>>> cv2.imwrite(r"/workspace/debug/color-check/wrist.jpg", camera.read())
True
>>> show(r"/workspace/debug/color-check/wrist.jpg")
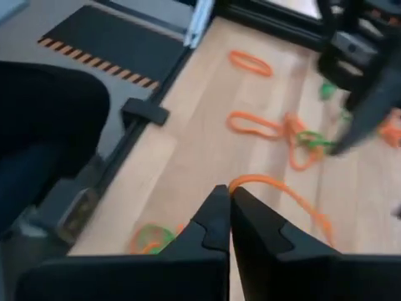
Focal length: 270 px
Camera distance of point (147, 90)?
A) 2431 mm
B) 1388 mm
B
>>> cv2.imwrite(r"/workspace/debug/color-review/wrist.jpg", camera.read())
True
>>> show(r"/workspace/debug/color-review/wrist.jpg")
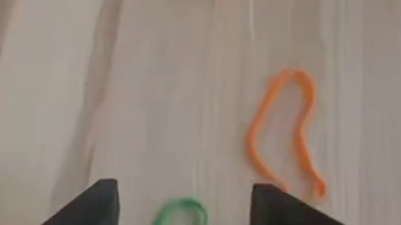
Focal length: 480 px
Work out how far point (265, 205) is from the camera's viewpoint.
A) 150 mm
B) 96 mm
B
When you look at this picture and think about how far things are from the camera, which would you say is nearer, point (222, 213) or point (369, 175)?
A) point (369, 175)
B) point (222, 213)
B
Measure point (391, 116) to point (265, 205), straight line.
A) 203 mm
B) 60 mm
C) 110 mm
A
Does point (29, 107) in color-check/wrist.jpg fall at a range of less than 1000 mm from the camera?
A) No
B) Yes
B
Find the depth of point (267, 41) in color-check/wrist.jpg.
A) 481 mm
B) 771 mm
A
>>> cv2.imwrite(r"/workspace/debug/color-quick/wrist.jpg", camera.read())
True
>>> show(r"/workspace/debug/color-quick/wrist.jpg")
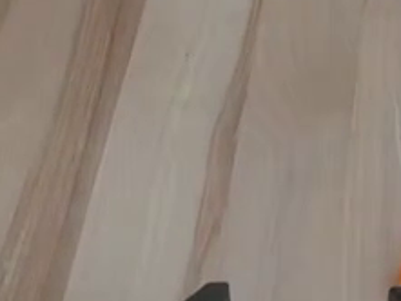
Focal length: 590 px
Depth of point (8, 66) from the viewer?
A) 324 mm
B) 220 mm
B
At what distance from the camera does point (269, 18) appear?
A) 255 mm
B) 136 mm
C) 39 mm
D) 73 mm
A
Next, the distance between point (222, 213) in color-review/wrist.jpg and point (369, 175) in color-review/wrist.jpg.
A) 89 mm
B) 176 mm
A
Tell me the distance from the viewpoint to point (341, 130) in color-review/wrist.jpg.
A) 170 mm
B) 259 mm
B
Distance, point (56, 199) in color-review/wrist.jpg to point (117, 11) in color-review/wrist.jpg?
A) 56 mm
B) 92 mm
B
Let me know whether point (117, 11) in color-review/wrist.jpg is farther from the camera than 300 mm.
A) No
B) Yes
A
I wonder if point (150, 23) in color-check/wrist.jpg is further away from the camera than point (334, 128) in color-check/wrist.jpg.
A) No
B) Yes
B
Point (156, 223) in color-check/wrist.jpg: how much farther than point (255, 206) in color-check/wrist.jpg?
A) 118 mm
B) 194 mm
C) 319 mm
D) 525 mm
B
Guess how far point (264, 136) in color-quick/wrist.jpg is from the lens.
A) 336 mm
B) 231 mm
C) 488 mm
B
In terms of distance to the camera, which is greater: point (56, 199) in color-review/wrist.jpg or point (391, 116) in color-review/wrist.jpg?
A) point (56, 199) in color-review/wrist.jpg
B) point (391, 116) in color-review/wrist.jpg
B
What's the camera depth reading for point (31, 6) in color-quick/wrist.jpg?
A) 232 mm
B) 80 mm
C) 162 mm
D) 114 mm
A
